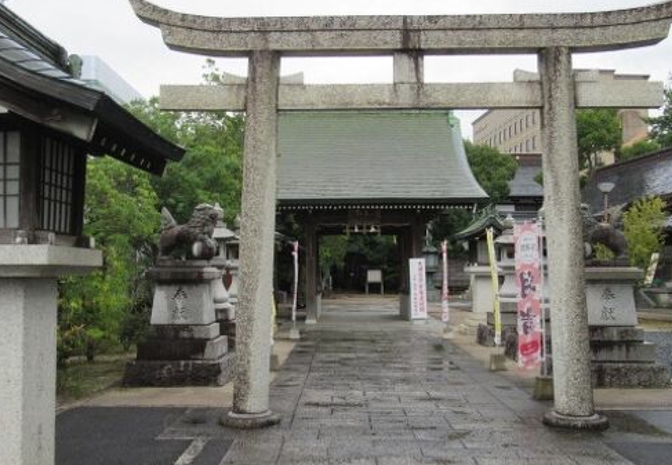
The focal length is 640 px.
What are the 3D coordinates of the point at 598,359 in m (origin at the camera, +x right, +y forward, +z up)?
(4.15, 10.20, -2.01)

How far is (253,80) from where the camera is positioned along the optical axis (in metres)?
7.55

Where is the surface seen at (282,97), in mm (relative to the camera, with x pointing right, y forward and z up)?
(-636, 7620, 1588)

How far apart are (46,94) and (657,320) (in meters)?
23.4

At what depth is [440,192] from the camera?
70.4 feet

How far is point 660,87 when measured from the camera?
7.41m

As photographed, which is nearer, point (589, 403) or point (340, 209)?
point (589, 403)

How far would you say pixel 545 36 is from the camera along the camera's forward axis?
7472 mm

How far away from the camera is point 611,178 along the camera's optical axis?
35.0 m

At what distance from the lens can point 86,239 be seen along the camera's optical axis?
4.32m

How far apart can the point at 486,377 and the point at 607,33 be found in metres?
6.18

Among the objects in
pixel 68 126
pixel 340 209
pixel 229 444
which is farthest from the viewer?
pixel 340 209

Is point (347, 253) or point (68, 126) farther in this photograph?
point (347, 253)

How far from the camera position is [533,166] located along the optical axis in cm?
5026

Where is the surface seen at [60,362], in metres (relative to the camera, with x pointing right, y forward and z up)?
(-4.20, 9.62, -1.97)

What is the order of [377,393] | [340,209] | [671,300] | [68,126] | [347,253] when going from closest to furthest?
[68,126]
[377,393]
[340,209]
[671,300]
[347,253]

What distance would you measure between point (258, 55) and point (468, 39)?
7.92ft

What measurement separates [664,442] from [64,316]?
8048mm

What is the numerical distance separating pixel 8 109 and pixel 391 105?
484cm

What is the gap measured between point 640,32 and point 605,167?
103 feet

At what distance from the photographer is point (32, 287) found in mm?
3691

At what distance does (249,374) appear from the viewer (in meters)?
7.35
